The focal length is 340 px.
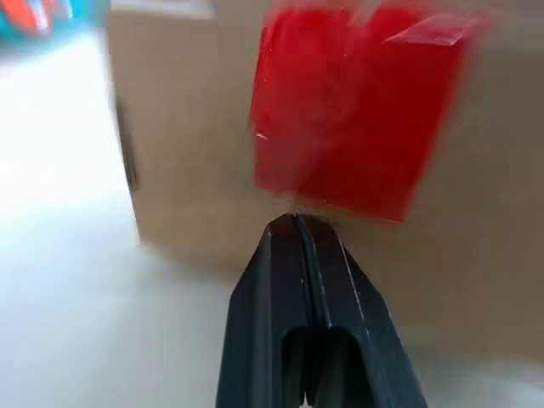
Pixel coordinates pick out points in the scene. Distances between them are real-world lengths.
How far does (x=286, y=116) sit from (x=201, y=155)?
0.102 feet

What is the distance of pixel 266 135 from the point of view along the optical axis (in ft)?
0.258

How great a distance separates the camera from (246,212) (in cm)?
9.6

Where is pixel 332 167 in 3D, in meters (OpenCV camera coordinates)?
(0.014, -0.009, 0.076)

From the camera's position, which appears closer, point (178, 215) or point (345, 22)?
point (345, 22)

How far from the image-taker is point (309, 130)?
7.4cm

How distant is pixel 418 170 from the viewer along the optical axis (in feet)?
0.230

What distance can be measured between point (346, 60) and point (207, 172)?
4.9 centimetres

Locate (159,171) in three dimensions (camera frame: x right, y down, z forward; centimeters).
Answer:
(-3.4, -1.0, 10.2)

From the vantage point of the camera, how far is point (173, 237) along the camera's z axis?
0.111 meters

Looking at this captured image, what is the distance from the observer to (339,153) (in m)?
0.074

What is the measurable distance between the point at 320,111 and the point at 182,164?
0.046 meters

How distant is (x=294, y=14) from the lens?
65 mm

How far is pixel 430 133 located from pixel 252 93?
0.132 ft

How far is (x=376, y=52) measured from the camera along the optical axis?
0.063 m

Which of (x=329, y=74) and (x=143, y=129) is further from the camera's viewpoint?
(x=143, y=129)

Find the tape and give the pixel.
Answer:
(357,102)
